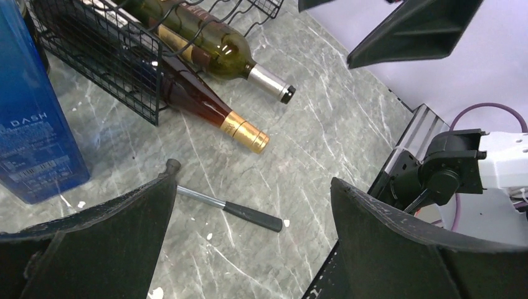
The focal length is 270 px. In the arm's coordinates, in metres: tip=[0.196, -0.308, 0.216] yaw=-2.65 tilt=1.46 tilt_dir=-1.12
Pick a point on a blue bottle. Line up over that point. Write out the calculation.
Blue bottle: at (43, 167)
Where the gripper would land: (191, 252)
Error right in the picture ~ -0.145 m
Error up in the picture ~ 0.043 m
Picture right, in the arm's axes = (cos(yaw), sin(yaw)) = (cos(-2.65), sin(-2.65)) = (-0.882, -0.472)
Picture up, in the arm's axes = (-sin(yaw), cos(yaw)) = (0.472, -0.882)
Move = error right * picture right + error up * picture up = -0.145 * (-0.882, -0.472) + 0.043 * (0.472, -0.882) = (0.148, 0.031) m
Goal = tip + move = (0.196, -0.308) + (0.148, 0.031) = (0.344, -0.277) m
Distance to move = sqrt(0.148**2 + 0.031**2) = 0.151 m
Lined up before the move (within 0.02 m)? 0.151 >= 0.02, so no
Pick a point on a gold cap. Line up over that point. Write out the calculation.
Gold cap: at (237, 128)
Where the gripper would land: (191, 252)
Error right in the picture ~ 0.026 m
Error up in the picture ~ 0.145 m
Picture right, in the arm's axes = (cos(yaw), sin(yaw)) = (cos(-2.65), sin(-2.65)) = (-0.882, -0.472)
Picture up, in the arm's axes = (-sin(yaw), cos(yaw)) = (0.472, -0.882)
Move = error right * picture right + error up * picture up = 0.026 * (-0.882, -0.472) + 0.145 * (0.472, -0.882) = (0.046, -0.140) m
Goal = tip + move = (0.196, -0.308) + (0.046, -0.140) = (0.242, -0.448) m
Distance to move = sqrt(0.046**2 + (-0.140)**2) = 0.147 m
Lined up before the move (within 0.02 m)? 0.147 >= 0.02, so no
